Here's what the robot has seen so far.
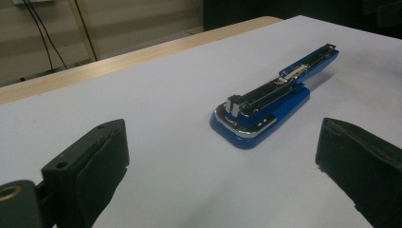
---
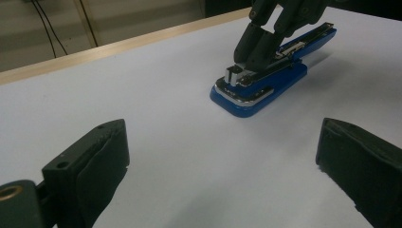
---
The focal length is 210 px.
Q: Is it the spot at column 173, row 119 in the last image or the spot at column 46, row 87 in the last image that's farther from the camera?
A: spot at column 46, row 87 in the last image
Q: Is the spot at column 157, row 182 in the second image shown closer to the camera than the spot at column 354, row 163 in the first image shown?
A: No.
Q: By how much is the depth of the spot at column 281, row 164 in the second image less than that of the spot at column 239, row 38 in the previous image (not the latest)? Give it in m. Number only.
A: 0.245
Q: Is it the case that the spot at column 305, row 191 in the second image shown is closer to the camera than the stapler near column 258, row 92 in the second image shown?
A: Yes.
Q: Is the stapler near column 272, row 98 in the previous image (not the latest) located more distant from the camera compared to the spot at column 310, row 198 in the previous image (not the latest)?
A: Yes.
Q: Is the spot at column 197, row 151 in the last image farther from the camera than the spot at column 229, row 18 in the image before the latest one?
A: No.
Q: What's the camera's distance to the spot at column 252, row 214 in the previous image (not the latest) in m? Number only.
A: 0.153
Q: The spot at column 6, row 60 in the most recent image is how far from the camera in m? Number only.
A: 1.017
